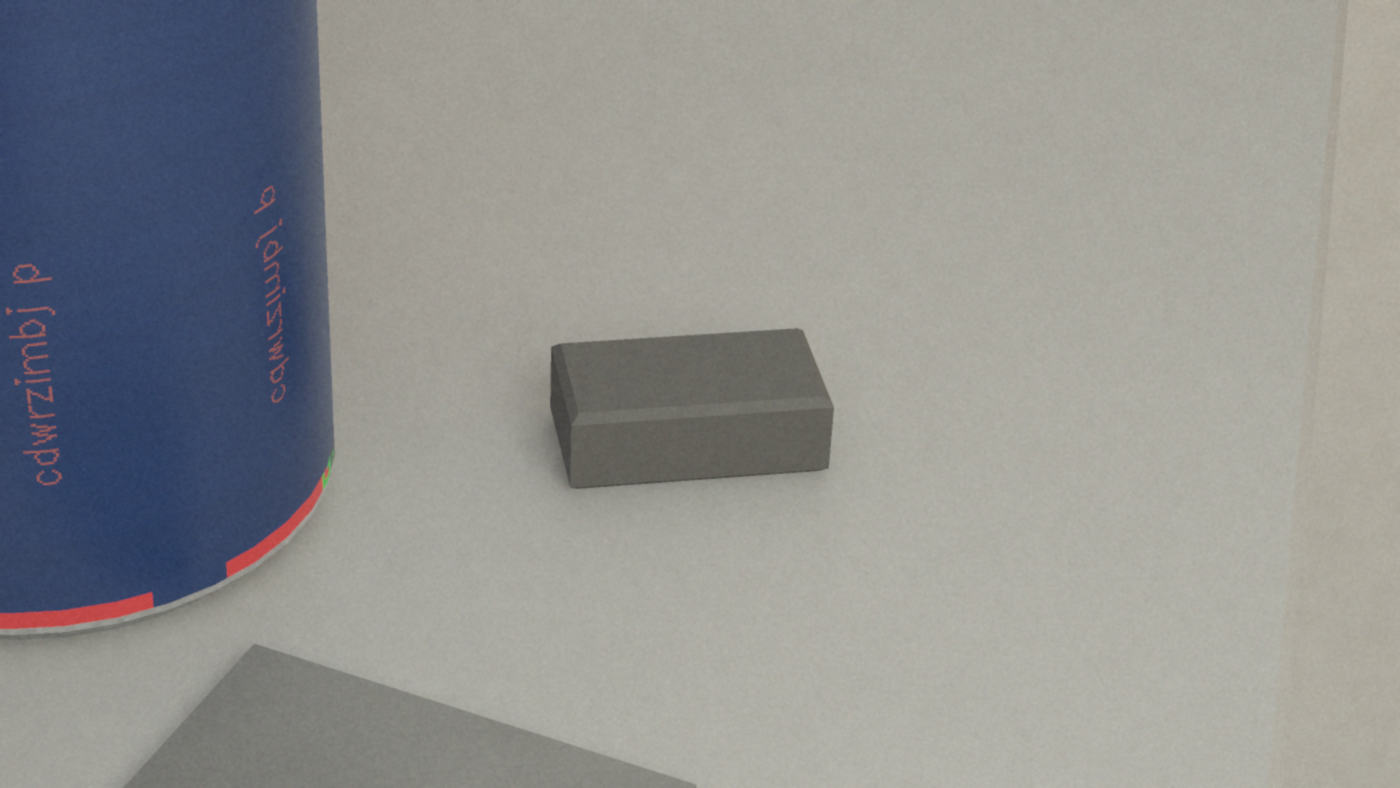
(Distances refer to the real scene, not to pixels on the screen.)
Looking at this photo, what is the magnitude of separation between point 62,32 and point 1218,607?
16.3cm

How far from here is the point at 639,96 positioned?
1.504 feet

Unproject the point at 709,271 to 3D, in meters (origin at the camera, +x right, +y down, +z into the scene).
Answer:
(0.001, -0.019, 0.411)

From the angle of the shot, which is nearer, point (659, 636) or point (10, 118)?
point (10, 118)

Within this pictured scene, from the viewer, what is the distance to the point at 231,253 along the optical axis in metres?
0.312

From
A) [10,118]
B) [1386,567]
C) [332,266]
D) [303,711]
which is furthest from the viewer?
[1386,567]

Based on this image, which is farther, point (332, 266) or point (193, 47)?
point (332, 266)

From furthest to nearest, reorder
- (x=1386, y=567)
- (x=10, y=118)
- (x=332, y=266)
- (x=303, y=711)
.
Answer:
(x=1386, y=567) > (x=332, y=266) > (x=303, y=711) > (x=10, y=118)

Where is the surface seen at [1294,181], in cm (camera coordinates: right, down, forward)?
(9.8, -3.5, 44.3)

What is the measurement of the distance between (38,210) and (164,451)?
1.47 inches

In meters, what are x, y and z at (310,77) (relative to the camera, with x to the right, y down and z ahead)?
(-0.047, -0.038, 0.320)

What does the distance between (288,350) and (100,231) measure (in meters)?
0.037

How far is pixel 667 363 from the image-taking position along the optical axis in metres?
0.367

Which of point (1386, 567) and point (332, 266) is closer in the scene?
point (332, 266)

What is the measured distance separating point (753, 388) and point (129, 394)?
89mm

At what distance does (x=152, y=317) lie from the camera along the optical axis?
30.8 cm

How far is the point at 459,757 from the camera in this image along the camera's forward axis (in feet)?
1.029

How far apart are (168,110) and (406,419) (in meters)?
0.088

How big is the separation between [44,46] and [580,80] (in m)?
0.186

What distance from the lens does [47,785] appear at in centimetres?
31.0

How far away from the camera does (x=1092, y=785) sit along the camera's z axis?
1.042 ft

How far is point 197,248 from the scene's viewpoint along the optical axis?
1.009ft

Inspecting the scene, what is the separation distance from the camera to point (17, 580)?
321 mm
